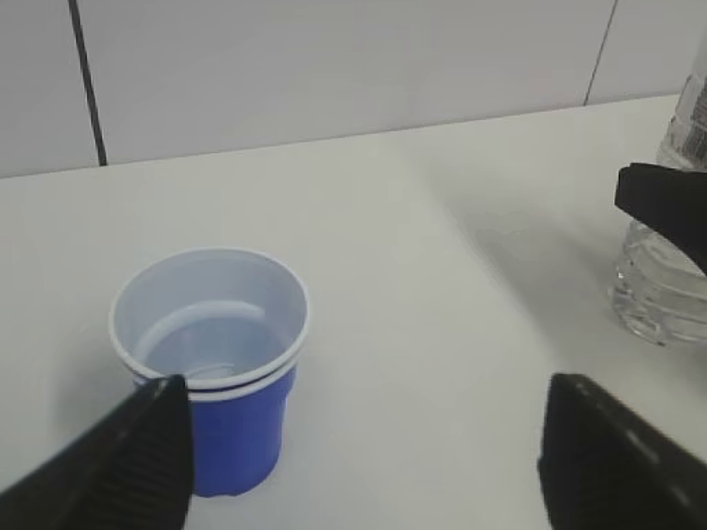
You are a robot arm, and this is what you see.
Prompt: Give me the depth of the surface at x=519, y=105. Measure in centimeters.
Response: 55.9

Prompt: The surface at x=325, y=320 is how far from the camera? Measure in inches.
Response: 14.4

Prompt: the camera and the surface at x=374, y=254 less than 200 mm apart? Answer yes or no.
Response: No

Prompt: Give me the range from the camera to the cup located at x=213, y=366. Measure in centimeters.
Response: 27.8

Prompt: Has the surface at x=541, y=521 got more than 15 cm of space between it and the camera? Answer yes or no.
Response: Yes

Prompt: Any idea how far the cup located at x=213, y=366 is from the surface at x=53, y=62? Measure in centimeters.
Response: 24.7

